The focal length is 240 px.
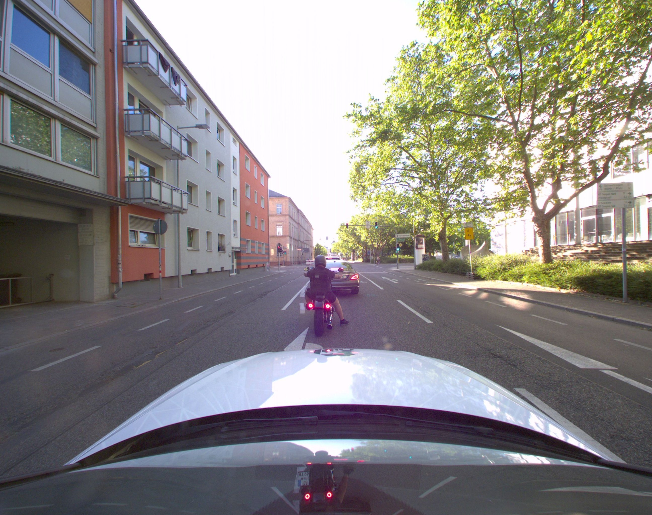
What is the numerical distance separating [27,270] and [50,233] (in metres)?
1.63

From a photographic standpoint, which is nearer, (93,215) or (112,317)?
(112,317)

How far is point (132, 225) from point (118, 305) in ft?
13.0

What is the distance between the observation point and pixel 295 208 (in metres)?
57.4

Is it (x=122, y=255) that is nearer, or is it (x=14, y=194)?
(x=14, y=194)

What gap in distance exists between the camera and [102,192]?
923 cm

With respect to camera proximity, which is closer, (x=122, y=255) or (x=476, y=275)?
(x=122, y=255)

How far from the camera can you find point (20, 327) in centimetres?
589

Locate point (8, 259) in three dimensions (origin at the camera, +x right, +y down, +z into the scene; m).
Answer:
(-12.01, 0.13, 9.09)

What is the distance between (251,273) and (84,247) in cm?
1560

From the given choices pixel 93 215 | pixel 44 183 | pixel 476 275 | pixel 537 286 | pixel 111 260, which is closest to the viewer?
pixel 44 183

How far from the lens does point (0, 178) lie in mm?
5987

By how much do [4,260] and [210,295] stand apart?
7166 millimetres

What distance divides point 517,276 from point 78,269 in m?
18.6

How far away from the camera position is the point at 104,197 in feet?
27.2

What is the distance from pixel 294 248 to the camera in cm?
5550

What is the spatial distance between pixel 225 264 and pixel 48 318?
1219 centimetres

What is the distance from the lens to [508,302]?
319 inches

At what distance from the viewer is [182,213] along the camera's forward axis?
1241 cm

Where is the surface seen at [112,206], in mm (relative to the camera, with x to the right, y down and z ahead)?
(-8222, -1852, 9216)

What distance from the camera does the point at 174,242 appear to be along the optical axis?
13.1 meters

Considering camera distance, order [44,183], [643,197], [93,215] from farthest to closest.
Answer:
[643,197] > [93,215] > [44,183]

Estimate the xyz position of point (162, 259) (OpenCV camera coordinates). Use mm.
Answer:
(-8333, 151, 12130)
